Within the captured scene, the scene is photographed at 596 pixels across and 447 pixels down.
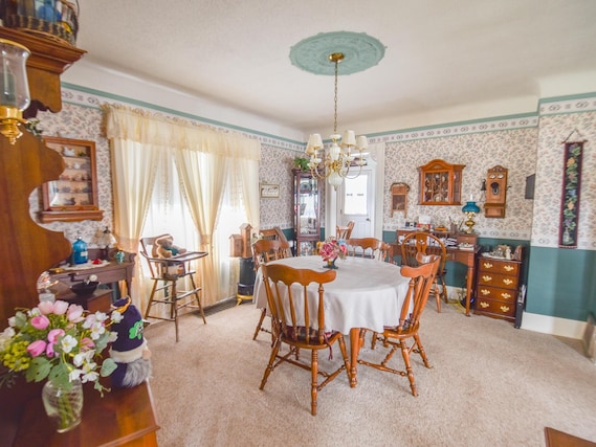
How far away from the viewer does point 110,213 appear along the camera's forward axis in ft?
9.88

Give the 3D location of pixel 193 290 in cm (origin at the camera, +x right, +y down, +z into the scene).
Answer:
(-123, 79, 343)

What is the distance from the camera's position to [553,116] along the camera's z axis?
3210 mm

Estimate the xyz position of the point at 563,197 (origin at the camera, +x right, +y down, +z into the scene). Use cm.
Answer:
(280, -28, 317)

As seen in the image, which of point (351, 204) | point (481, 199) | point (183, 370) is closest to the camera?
point (183, 370)

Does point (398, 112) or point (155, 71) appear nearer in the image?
point (155, 71)

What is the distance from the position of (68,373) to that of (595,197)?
4334 mm

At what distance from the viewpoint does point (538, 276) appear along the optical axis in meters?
3.37

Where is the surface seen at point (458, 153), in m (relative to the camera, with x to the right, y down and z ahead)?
(2.29, -1.00, 4.26)

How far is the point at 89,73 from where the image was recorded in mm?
2797

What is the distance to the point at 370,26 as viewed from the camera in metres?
2.20

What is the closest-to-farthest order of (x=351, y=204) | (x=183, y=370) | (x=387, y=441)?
(x=387, y=441) → (x=183, y=370) → (x=351, y=204)

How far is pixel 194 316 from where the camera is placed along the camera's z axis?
3620 mm

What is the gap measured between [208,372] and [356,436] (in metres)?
1.28

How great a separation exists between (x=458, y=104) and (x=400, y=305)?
319cm

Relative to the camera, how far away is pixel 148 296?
3342 mm

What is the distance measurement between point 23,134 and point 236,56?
6.90 feet

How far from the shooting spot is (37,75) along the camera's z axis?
3.20ft

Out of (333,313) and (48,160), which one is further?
(333,313)

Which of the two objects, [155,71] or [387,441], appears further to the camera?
[155,71]

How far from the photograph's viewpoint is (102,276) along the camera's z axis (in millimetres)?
2562

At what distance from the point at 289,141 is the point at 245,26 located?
3.06 m

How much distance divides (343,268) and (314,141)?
4.06 ft
